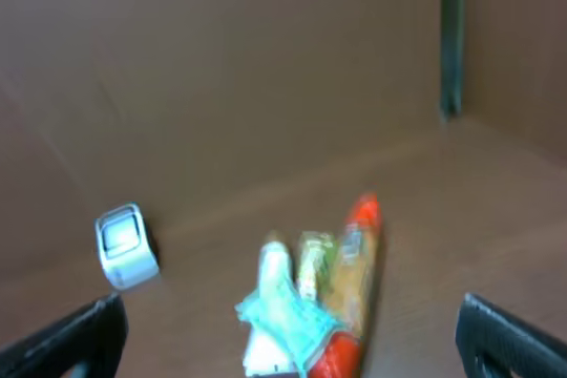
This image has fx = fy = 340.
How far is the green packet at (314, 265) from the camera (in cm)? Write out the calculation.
Real size ≈ 4.6 cm
Endpoints: (301, 264), (331, 268)
Apparent size = √((331 - 301)² + (268 - 264)²) = 30 px
Distance from the camera = focal length × real size / apparent size = 340 × 4.6 / 30 = 52.1 cm
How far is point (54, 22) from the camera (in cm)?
54.1
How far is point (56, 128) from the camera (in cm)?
62.8
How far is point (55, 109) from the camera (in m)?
0.610
